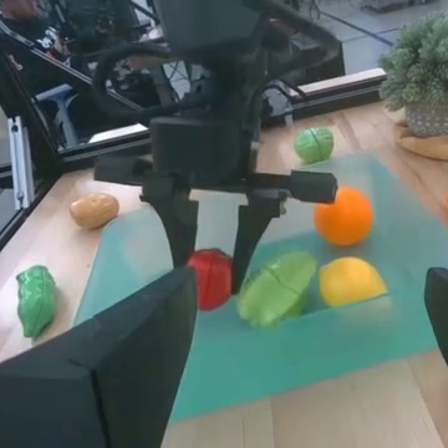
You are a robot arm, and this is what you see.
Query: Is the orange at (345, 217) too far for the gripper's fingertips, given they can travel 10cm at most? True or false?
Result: true
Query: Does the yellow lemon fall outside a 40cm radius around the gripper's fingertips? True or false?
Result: false
